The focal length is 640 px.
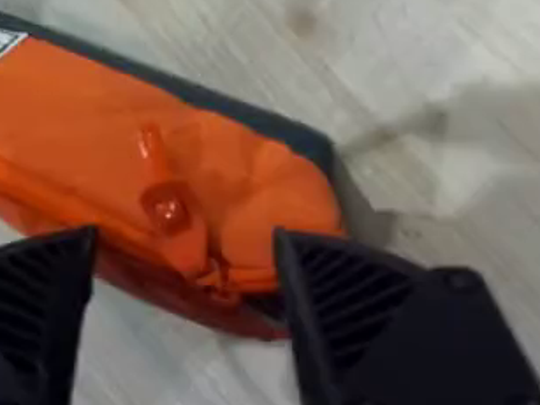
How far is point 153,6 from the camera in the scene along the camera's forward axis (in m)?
0.29

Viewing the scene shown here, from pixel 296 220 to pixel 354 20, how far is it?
91mm

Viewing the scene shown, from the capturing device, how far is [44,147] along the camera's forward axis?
8.45 inches

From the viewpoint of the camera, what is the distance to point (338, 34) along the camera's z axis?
26.7cm

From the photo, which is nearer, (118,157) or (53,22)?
(118,157)

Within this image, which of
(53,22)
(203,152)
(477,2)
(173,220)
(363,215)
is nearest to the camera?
(173,220)

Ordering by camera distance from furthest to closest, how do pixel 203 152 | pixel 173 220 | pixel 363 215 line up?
pixel 363 215, pixel 203 152, pixel 173 220

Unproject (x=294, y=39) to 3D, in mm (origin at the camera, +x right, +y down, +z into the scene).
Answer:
(10, -68, 272)

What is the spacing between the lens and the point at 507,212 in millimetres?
260

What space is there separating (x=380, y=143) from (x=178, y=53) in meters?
0.10

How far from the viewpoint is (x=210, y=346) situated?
0.30 m

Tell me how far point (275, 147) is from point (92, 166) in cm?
7.0

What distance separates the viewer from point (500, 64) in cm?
25.3

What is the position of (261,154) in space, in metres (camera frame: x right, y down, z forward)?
(-0.004, -0.018, 0.239)

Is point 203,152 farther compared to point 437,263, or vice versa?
point 437,263

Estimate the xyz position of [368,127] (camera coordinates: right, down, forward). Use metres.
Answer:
(0.039, -0.031, 0.269)

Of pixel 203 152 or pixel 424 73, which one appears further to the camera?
pixel 424 73

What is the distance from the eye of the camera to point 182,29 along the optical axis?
285 mm

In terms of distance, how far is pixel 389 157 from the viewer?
26.9 cm

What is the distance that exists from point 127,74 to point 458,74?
0.13m

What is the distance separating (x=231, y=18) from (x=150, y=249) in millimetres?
124

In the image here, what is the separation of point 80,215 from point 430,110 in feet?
0.47

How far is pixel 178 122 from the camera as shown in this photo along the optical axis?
23.8 cm
